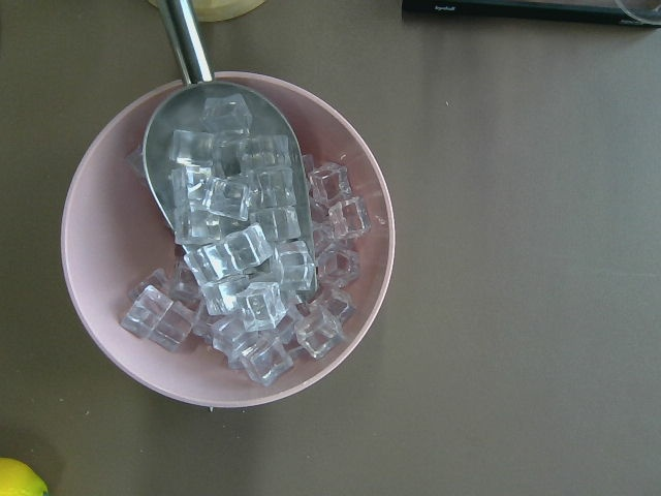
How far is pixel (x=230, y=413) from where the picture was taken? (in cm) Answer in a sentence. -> In this image, the depth of pixel (x=230, y=413) is roughly 37.5 cm.
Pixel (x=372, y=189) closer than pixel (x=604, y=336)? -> Yes
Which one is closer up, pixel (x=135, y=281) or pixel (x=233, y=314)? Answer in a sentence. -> Between pixel (x=135, y=281) and pixel (x=233, y=314), the one closer to the camera is pixel (x=233, y=314).
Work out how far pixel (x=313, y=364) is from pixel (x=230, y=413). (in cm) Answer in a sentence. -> The vector from pixel (x=313, y=364) to pixel (x=230, y=413) has a length of 11.9 cm.
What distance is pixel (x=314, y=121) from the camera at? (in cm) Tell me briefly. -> The scene depth at pixel (x=314, y=121) is 30.5 cm.
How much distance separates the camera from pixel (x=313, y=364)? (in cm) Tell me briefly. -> Pixel (x=313, y=364) lies at roughly 29.6 cm from the camera.
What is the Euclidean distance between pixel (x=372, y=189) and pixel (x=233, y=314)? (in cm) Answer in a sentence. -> In the real scene, pixel (x=372, y=189) and pixel (x=233, y=314) are separated by 11.5 cm, point to point.
